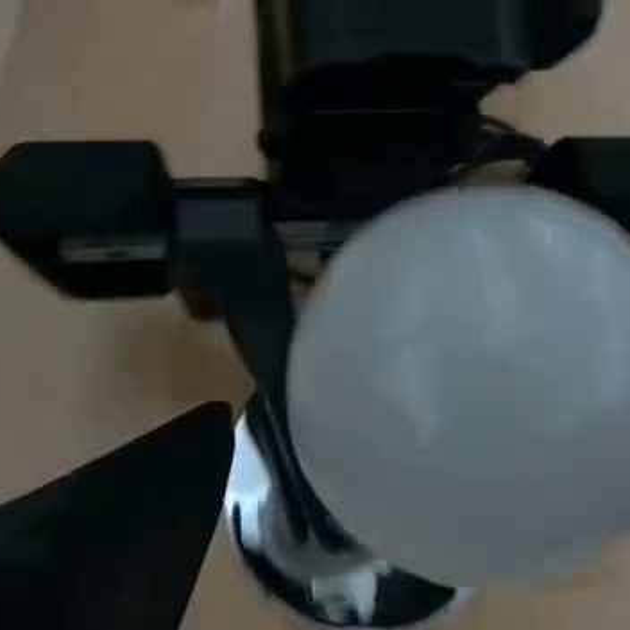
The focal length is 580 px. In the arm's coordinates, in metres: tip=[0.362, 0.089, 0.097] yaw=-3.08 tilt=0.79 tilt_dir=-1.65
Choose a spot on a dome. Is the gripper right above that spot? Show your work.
Dome: at (489, 383)
Where the gripper would land: (431, 423)
Gap right in the image ≈ 0.000 m
Gap up in the image ≈ -0.003 m
Image right, in the arm's axes = (cos(yaw), sin(yaw)) = (cos(-3.08), sin(-3.08)) = (-0.998, -0.062)
Image up, in the arm's axes = (-sin(yaw), cos(yaw)) = (0.062, -0.998)
Move = gap right * image right + gap up * image up = 0.000 * (-0.998, -0.062) + (-0.003) * (0.062, -0.998) = (0.000, 0.003) m
Target = tip + move = (0.362, 0.089) + (0.000, 0.003) = (0.362, 0.092) m
Length of the move = sqrt(0.000^2 + 0.003^2) = 0.003 m
Lined up (within 0.02 m)? 0.003 < 0.02, so yes
